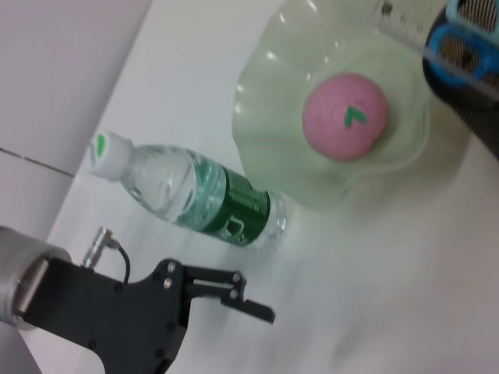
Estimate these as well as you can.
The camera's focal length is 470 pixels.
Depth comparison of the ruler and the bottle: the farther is the bottle.
